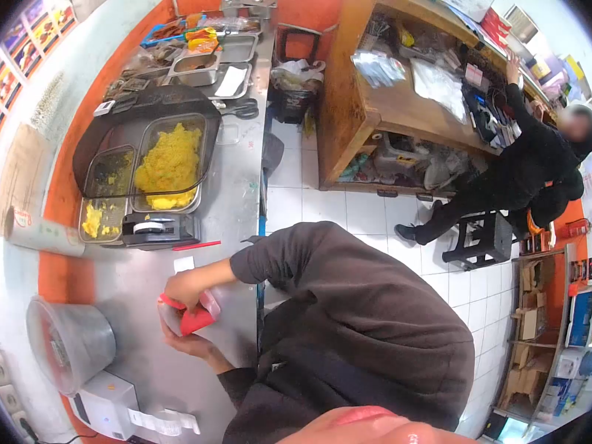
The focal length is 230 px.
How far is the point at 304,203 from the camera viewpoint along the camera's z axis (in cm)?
149.1

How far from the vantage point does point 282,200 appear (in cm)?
148.7

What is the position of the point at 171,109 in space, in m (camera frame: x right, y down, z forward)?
(-0.390, -0.353, 0.571)

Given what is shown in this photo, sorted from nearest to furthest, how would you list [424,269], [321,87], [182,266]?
[182,266]
[321,87]
[424,269]

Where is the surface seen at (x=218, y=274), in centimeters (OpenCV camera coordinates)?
(-12.4, 8.5, 34.4)

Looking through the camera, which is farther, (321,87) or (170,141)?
(321,87)

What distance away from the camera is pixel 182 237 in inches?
18.48

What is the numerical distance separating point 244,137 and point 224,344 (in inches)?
22.52

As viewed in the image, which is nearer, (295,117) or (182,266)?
(182,266)

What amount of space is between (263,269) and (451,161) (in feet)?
4.90

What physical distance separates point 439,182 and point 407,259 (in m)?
0.62

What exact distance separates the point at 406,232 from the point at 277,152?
101.3cm

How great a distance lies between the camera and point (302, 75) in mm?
1235

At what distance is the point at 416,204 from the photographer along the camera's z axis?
1.56 m

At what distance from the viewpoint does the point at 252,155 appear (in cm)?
60.6

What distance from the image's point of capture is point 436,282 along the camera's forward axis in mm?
1505

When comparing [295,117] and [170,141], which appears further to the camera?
[295,117]

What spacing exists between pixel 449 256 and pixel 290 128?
1581 mm

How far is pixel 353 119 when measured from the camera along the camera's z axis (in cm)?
84.8

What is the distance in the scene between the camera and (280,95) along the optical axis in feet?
4.31

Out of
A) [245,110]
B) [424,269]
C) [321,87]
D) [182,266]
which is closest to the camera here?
[182,266]

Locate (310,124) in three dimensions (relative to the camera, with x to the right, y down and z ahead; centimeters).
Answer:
(10.7, -70.3, 153.5)

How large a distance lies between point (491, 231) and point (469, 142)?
1.20m
